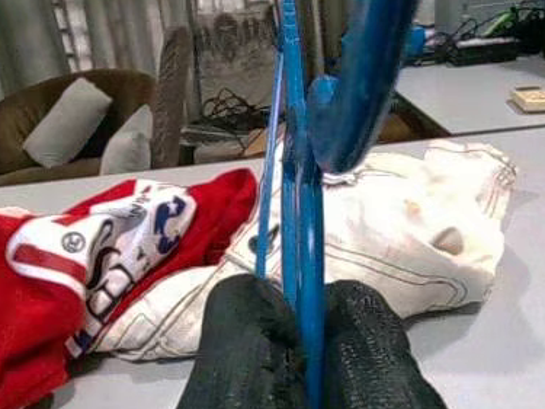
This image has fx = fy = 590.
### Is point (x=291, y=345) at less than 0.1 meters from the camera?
yes

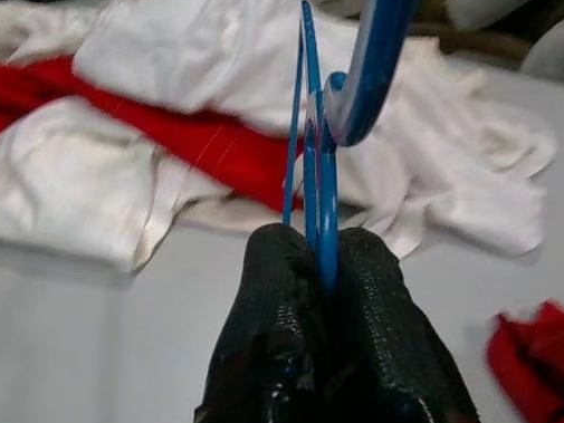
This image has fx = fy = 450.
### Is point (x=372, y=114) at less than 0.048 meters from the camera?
no

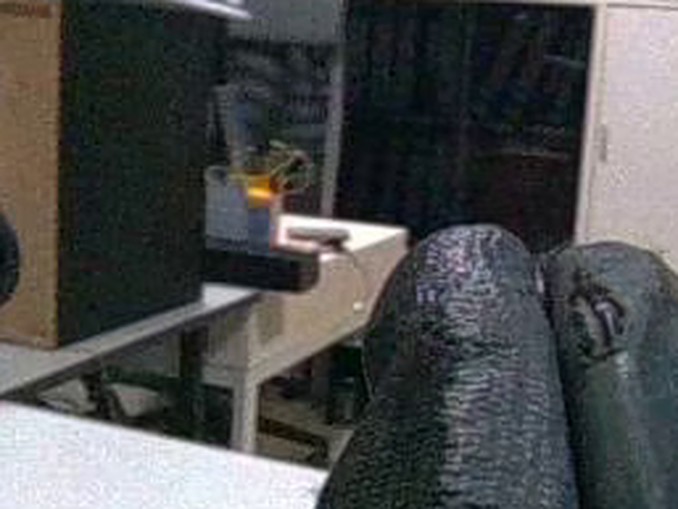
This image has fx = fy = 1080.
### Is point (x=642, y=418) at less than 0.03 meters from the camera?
no

